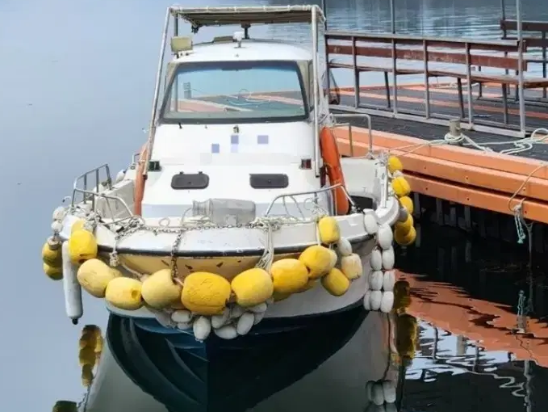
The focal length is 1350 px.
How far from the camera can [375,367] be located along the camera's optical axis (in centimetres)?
1089

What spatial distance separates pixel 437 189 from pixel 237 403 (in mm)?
5191

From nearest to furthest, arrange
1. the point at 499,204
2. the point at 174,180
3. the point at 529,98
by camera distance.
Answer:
the point at 174,180
the point at 499,204
the point at 529,98

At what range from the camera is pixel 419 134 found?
15.9 metres

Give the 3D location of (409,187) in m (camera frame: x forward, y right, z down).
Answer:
(14.16, 1.41, -0.20)

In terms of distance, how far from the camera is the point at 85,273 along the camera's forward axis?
9824mm

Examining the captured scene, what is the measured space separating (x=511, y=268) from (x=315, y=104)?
3436mm

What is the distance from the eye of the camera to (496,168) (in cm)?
1361

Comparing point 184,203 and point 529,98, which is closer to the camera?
point 184,203

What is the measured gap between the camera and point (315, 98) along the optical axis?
37.8ft

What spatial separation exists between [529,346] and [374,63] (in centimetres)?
2383

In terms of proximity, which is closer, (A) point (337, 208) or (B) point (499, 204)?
(A) point (337, 208)

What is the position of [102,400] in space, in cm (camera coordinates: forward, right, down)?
(1029, -132, 149)

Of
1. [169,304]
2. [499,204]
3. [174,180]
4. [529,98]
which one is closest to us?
[169,304]

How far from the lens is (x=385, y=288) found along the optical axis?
1119 cm

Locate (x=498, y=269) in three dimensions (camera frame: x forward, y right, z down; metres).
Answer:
(13.86, 2.28, 0.65)

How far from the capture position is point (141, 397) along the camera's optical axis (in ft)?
33.7

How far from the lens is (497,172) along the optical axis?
1350 cm

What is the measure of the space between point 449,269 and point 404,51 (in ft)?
12.4

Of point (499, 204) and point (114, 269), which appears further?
point (499, 204)

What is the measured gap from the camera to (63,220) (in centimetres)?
1109

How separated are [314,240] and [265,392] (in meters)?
1.24

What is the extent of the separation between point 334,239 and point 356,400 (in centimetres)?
125
